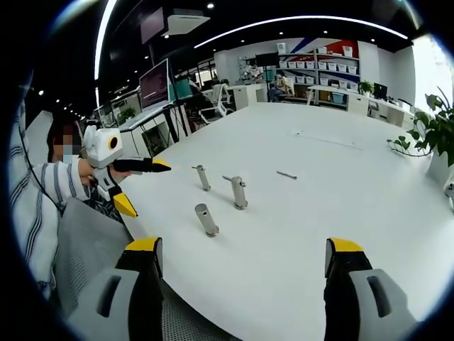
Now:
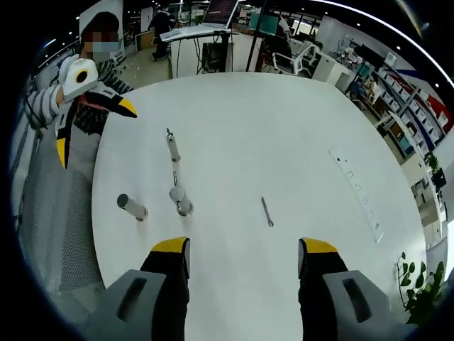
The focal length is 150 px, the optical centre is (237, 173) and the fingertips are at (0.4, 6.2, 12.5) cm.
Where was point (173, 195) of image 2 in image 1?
[235, 182]
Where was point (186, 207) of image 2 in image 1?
[242, 200]
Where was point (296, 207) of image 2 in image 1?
[299, 164]
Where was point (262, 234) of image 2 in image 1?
[296, 187]
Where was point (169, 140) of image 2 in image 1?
[200, 169]
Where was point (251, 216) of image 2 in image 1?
[280, 183]
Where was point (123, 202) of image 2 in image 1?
[202, 209]
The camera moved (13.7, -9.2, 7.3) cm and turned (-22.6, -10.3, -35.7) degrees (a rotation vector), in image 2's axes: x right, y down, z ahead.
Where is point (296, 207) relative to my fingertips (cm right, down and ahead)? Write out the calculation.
In image 1: (299, 164)
Lens distortion: small
With the camera's turn undone = (299, 164) rotated by (22.6, 10.3, 35.7) degrees = (348, 155)
Disparity in x = 348 - 296 = 52 px
Pixels from centre = 348 - 237 = 111 px
Depth = (focal length * move right - pixels from centre * move ahead) / disparity = (150 * 13.7 - 111 * 7.3) / 52 = (2055 - 810.3) / 52 = 1244.7 / 52 = 23.9 cm
Right of the camera: about 10.1 cm
Down from the camera: about 5.9 cm
Offset = (right, down, depth) - fingertips = (10.1, 5.9, 23.9) - (0.4, 6.2, 12.5) = (9.7, -0.3, 11.4) cm
Between the fingers? no
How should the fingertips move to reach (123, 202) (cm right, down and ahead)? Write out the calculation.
In image 1: (202, 209)
Lens distortion: too large to triangulate
Depth by eye: about 15.5 cm
Right of the camera: about -15.3 cm
Down from the camera: about 3.8 cm
Offset = (right, down, depth) - fingertips = (-15.3, 3.8, 15.5) - (0.4, 6.2, 12.5) = (-15.7, -2.4, 3.0) cm
Between the fingers? no
